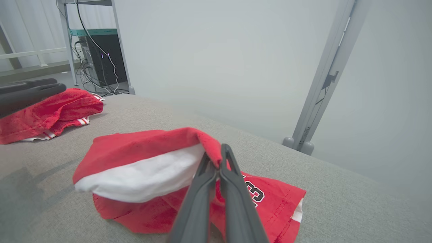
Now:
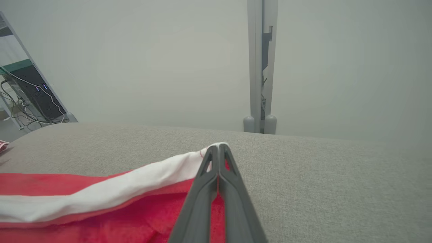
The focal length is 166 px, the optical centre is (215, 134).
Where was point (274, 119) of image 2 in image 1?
[312, 146]
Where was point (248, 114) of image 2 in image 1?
[290, 135]
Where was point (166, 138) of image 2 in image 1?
[235, 136]
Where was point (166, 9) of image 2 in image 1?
[253, 32]
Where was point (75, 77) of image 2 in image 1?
[150, 60]
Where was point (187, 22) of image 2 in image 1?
[267, 47]
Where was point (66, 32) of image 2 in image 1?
[160, 23]
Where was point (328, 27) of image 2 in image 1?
[386, 87]
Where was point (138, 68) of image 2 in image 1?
[209, 70]
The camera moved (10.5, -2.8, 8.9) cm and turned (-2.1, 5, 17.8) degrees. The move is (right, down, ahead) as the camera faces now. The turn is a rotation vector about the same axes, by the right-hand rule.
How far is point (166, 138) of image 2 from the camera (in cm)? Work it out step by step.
In image 1: (235, 136)
Lens distortion: small
Corrected for the turn = (235, 136) rotated by (2.1, -5, -17.8) degrees = (219, 126)
Shift in x = 219 - 166 = 53 px
Pixels from centre = 219 - 215 = 4 px
Depth = (focal length * move right - pixels from centre * move ahead) / shift = (166 * 10.5 - 4 * 8.9) / 53 = (1743 - 35.6) / 53 = 1707.4 / 53 = 32.2 cm
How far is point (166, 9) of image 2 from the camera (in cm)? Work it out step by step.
In image 1: (253, 32)
Lens distortion: small
Corrected for the turn = (253, 32) rotated by (2.1, -5, -17.8) degrees = (205, 20)
Shift in x = 205 - 166 = 39 px
Pixels from centre = 205 - 215 = -10 px
Depth = (focal length * move right - pixels from centre * move ahead) / shift = (166 * 10.5 - (-10) * 8.9) / 39 = (1743 - (-89)) / 39 = 1832 / 39 = 47.0 cm
